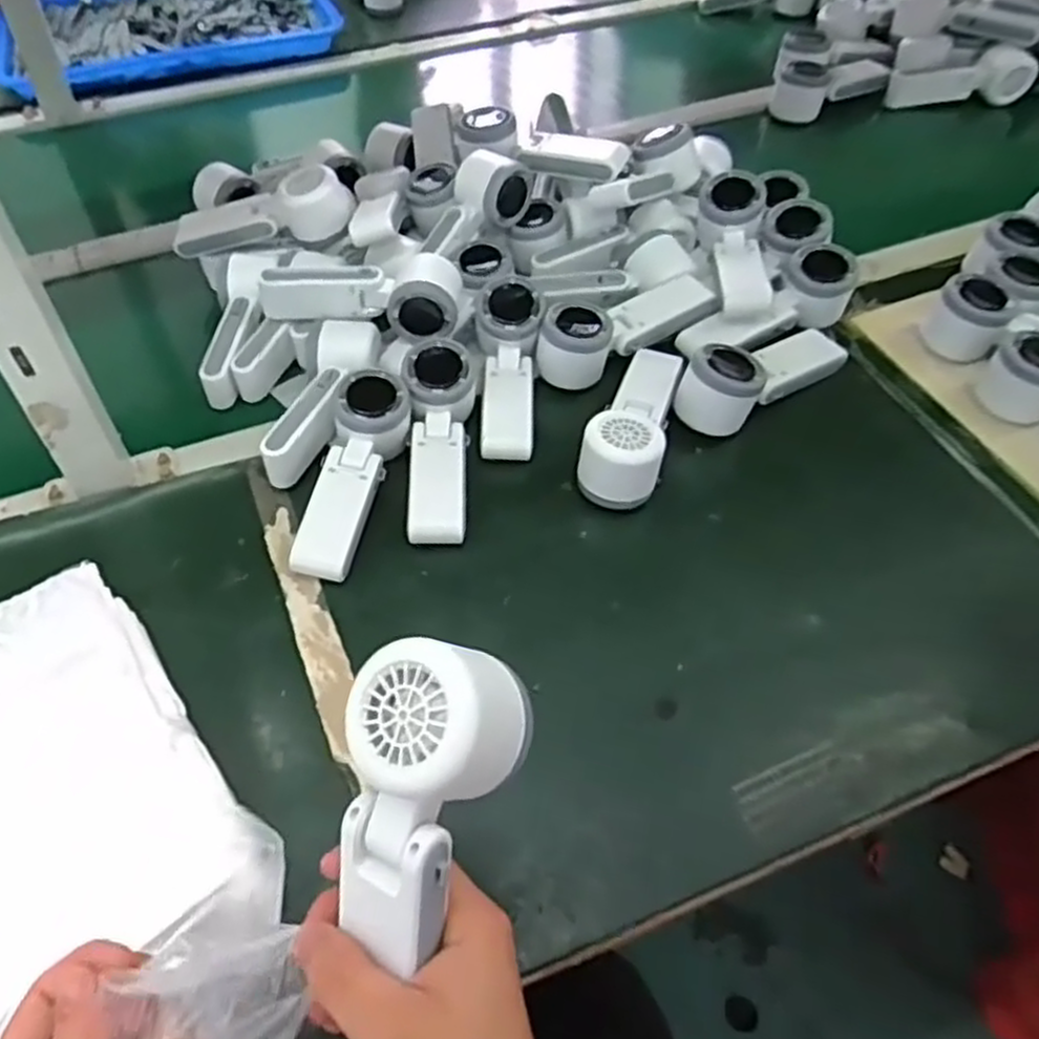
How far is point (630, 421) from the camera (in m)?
0.595
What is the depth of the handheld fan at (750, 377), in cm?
64.8
